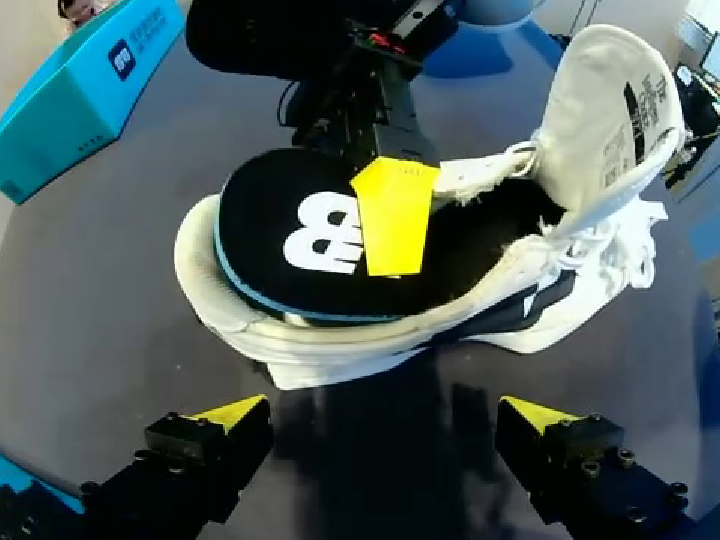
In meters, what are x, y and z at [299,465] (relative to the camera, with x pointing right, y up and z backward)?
(-0.039, -0.117, -0.163)

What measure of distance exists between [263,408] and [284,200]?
0.070 m

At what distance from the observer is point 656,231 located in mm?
204

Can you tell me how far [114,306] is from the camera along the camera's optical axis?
0.210m

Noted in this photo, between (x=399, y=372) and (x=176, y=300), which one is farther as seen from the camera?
(x=176, y=300)

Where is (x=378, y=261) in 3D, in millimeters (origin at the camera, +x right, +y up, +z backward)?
(6, 3, -104)

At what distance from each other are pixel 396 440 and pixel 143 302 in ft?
0.698

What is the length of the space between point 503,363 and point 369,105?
165mm

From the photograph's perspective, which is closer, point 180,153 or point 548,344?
point 548,344

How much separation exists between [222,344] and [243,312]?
0.115 meters

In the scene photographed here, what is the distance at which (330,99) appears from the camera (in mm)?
133

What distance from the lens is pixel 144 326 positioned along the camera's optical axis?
20.2 centimetres

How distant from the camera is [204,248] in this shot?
9.6 centimetres

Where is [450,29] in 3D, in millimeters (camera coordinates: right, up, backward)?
(33, 97, -96)

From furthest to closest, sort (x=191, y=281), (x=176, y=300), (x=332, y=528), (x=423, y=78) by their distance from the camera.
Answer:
(x=423, y=78)
(x=176, y=300)
(x=332, y=528)
(x=191, y=281)

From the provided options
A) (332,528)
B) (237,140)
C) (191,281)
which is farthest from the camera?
(237,140)

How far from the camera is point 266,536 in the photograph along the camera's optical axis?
144 millimetres

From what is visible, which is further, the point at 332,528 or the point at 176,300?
the point at 176,300

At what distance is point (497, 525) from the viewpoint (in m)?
0.137

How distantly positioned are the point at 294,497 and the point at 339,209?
17.0 cm

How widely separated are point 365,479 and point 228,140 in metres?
0.297

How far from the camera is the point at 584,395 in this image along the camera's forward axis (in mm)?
164

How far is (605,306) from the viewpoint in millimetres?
186
